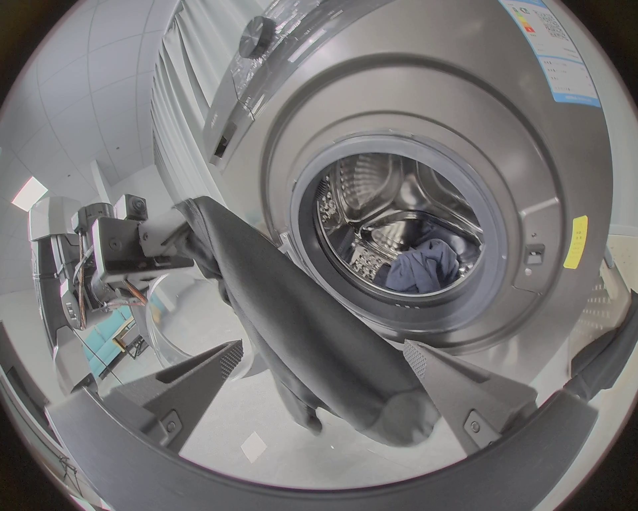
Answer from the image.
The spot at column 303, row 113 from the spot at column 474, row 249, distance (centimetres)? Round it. ~51 cm
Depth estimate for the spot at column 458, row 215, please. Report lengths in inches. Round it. ~14 in
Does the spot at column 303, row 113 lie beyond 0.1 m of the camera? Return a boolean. true
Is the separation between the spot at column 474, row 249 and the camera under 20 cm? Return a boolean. false
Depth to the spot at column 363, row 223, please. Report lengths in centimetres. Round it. ~58 cm
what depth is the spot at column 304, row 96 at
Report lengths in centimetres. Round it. ~15 cm
